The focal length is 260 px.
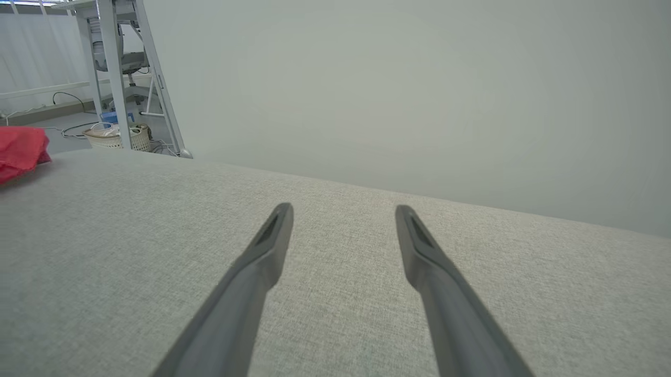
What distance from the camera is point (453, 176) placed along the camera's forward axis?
1.583 ft

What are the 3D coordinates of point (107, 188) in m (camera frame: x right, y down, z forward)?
(-0.286, -0.001, 0.315)

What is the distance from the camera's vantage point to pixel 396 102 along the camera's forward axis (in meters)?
0.465

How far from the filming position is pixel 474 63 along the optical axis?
0.387 metres

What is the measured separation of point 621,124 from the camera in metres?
0.345

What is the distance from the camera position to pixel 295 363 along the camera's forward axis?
0.463 feet

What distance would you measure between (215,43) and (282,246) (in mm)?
637

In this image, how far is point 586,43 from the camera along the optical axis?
0.321 m

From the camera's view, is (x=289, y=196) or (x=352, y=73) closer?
(x=289, y=196)

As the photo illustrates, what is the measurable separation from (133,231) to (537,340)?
332 millimetres

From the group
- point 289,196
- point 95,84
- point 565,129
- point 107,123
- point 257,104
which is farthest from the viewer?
point 95,84

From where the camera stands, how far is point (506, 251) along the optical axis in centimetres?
22.7

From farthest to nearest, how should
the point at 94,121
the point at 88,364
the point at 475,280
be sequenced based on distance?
the point at 94,121, the point at 475,280, the point at 88,364

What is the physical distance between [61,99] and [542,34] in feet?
11.884

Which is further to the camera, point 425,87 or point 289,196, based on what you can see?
point 425,87

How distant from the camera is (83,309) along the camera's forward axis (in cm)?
16.7

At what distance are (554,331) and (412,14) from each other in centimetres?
43.2

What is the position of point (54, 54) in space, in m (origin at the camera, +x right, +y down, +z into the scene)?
(-2.593, -1.257, 2.213)

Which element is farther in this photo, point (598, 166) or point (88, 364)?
point (598, 166)

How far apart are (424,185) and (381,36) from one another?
0.930 ft

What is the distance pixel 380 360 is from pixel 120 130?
1.387m

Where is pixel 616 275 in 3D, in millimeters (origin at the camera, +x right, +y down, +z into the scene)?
(235, 71, 203)

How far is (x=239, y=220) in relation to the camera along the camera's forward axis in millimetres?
256
